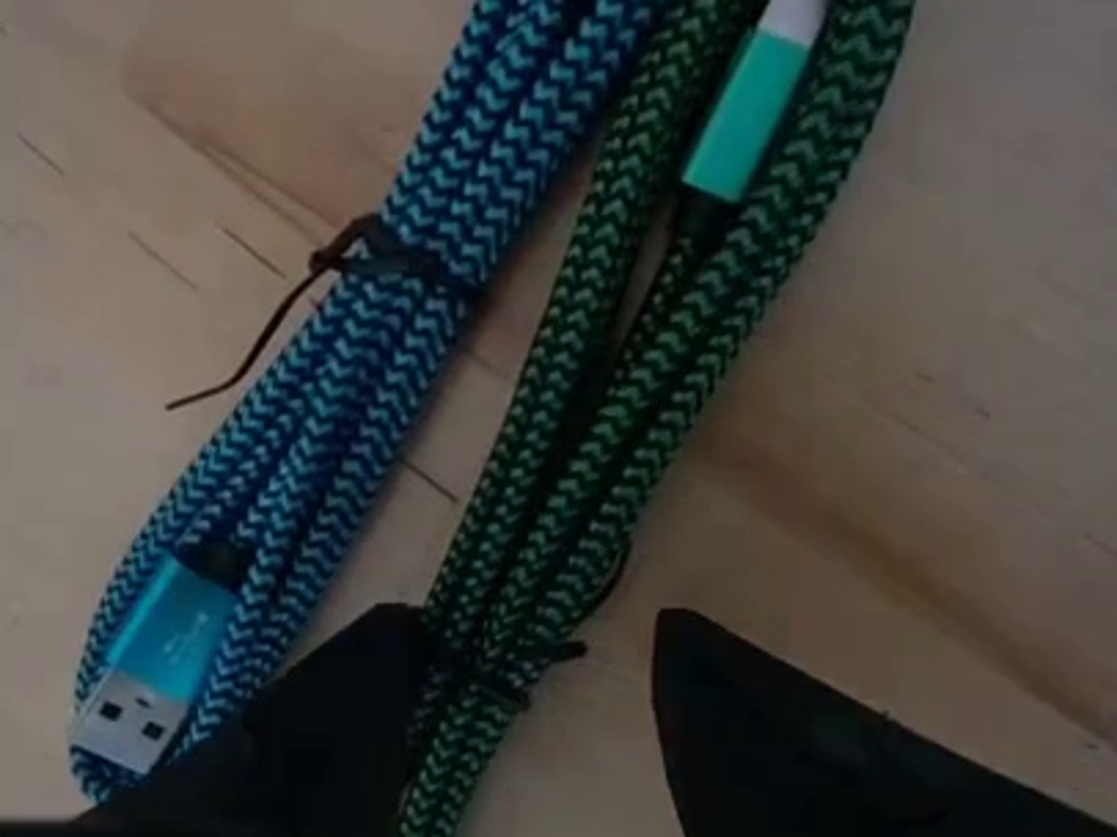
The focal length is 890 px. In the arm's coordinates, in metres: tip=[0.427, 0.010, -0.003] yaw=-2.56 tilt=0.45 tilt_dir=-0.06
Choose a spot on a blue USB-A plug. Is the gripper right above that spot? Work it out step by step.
Blue USB-A plug: at (171, 631)
Where the gripper would land: (551, 653)
Error right in the image ≈ -0.051 m
Error up in the image ≈ 0.000 m
Image right, in the arm's axes = (cos(yaw), sin(yaw)) = (cos(-2.56), sin(-2.56)) = (-0.836, -0.549)
Image up, in the arm's axes = (-sin(yaw), cos(yaw)) = (0.549, -0.836)
Move = error right * image right + error up * image up = -0.051 * (-0.836, -0.549) + 0.000 * (0.549, -0.836) = (0.043, 0.028) m
Target = tip + move = (0.427, 0.010) + (0.043, 0.028) = (0.470, 0.038) m
Distance to move = sqrt(0.043^2 + 0.028^2) = 0.051 m
Lined up (within 0.02 m)? 0.051 >= 0.02, so no
